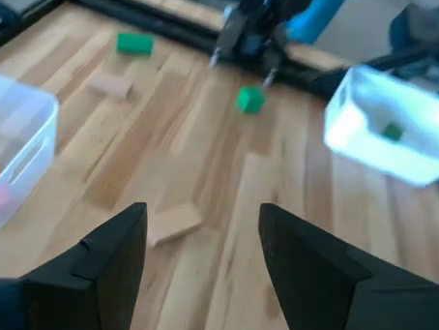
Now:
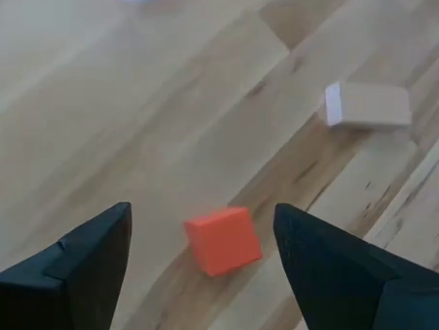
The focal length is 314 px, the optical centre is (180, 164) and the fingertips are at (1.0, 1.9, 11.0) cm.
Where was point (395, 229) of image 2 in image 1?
[228, 291]
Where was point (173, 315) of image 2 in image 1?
out of view
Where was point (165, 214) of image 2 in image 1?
out of view
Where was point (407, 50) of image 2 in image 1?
[186, 177]
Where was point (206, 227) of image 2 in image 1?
out of view
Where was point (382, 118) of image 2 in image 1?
[182, 227]
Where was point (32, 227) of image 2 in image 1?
out of view
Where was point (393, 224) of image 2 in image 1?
[225, 288]
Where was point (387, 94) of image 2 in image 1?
[180, 211]
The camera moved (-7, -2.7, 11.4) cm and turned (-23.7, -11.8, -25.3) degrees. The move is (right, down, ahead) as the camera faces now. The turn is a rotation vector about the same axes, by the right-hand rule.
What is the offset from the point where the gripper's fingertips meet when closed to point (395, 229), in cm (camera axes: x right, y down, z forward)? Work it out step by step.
In image 1: (228, 291)
Lens distortion: small
Corrected for the turn = (228, 291) rotated by (23.7, 11.8, 25.3) degrees = (259, 182)
Disparity in x = 259 − 395 = -136 px
Pixels from centre = 259 − 180 = 79 px
Depth = (focal length × move right − pixels from centre × move ahead) ÷ disparity = (314 × (-7) − 79 × 11.4) ÷ (-136) = (-2198 − 900.6) ÷ (-136) = -3098.6 ÷ (-136) = 22.8 cm
Right of the camera ≈ 15.8 cm
Down from the camera ≈ 4.8 cm
Offset = (right, down, depth) − fingertips = (15.8, 4.8, 22.8) − (1.0, 1.9, 11.0) = (14.8, 2.9, 11.8) cm
Between the fingers? no
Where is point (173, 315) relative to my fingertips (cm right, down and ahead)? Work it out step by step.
In image 1: out of view, so can't triangulate
Depth by eye ≈ 18.4 cm
Right of the camera = (x − centre x) × depth ÷ focal length = (173 − 180) × 18.4 ÷ 314 = -0.4 cm
Down from the camera = (y − centre y) × depth ÷ focal length = (315 − 164) × 18.4 ÷ 314 = 8.8 cm
Offset = (right, down, depth) − fingertips = (-0.4, 8.8, 18.4) − (1.0, 1.9, 11.0) = (-1.4, 6.9, 7.4) cm
Between the fingers? no
